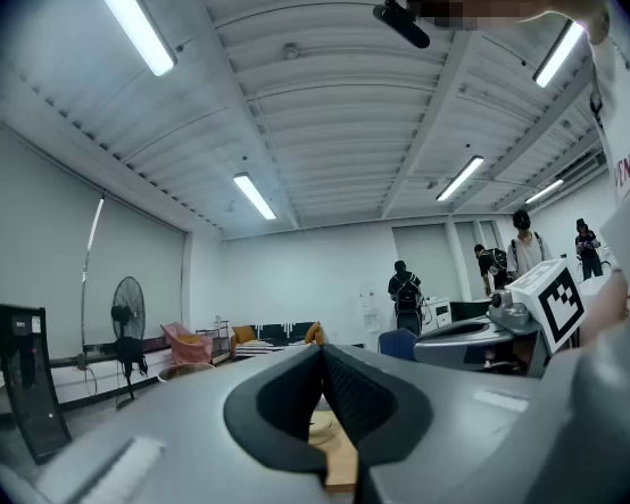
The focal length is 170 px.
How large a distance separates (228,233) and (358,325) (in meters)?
3.723

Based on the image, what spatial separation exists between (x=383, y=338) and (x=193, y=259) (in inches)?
136.87

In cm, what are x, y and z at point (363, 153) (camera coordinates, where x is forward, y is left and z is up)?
(212.2, -64.3, 135.7)

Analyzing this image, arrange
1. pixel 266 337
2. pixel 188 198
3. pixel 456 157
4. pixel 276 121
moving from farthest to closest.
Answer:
pixel 266 337, pixel 188 198, pixel 456 157, pixel 276 121

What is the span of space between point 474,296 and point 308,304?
433.3cm

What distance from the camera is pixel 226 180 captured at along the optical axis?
7.777ft

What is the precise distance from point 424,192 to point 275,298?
3919 millimetres

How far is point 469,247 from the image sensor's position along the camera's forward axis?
3750mm

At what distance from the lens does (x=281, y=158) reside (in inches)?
83.95

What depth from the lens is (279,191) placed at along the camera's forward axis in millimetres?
2495

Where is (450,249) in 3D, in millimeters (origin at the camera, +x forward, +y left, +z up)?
(3757, -3545, 104)

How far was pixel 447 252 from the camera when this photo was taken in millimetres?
3755

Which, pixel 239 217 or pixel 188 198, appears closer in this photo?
pixel 188 198

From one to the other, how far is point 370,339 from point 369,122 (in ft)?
10.765

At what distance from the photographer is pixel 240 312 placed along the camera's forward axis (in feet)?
11.837

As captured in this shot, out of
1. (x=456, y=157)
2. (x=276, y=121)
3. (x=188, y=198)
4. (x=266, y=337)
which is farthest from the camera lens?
(x=266, y=337)

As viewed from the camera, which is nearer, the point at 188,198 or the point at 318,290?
the point at 188,198

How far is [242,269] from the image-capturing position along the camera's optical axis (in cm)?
388.7

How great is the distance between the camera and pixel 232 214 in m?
3.373

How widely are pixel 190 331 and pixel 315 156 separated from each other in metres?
3.581

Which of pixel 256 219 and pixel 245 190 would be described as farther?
pixel 256 219

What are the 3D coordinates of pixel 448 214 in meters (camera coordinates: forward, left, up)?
(3.635, -3.369, 1.002)

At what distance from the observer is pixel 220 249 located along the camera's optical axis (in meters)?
3.904
